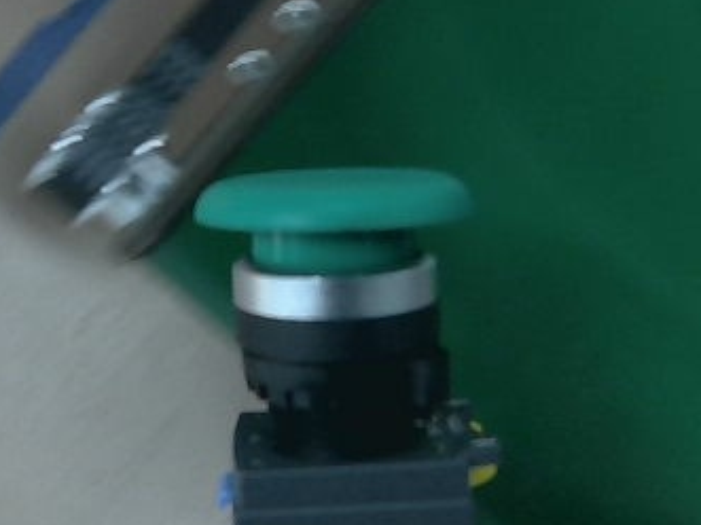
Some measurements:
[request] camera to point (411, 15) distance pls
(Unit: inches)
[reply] approx. 7.8 in
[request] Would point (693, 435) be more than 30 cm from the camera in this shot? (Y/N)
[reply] N
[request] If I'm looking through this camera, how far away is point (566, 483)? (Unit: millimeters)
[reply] approx. 222 mm
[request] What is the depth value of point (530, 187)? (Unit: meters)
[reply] approx. 0.210 m
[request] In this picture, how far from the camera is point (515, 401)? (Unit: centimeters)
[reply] approx. 21.7 cm
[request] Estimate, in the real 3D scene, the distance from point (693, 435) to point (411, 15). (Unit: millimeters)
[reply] approx. 112 mm
